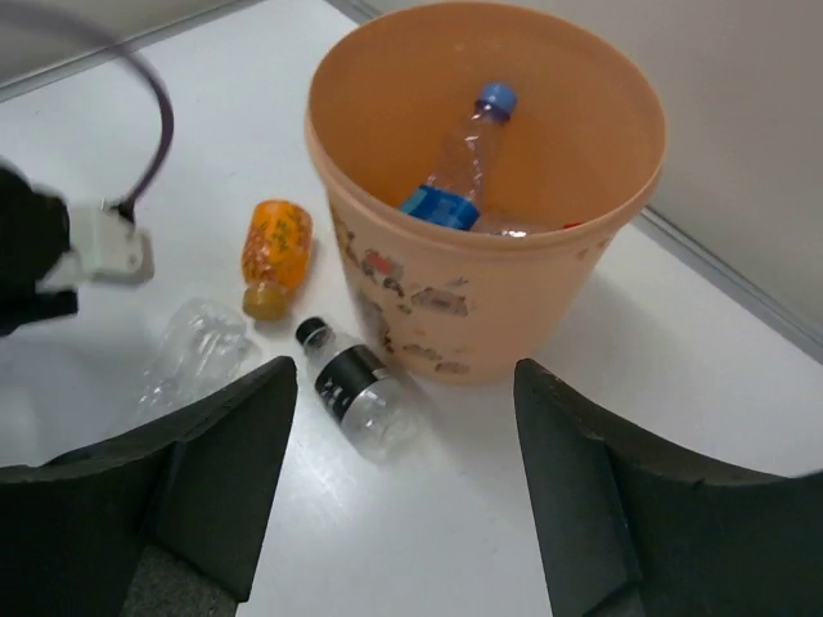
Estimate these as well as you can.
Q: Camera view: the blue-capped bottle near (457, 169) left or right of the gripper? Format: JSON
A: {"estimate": "right"}
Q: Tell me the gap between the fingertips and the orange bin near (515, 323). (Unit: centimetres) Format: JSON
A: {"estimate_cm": 22.6}
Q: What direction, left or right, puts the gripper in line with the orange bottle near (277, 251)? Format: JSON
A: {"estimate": "left"}
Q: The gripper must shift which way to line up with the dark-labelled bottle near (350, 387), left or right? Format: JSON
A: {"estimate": "left"}
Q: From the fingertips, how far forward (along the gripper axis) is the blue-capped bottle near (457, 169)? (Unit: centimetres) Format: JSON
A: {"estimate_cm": 28.7}
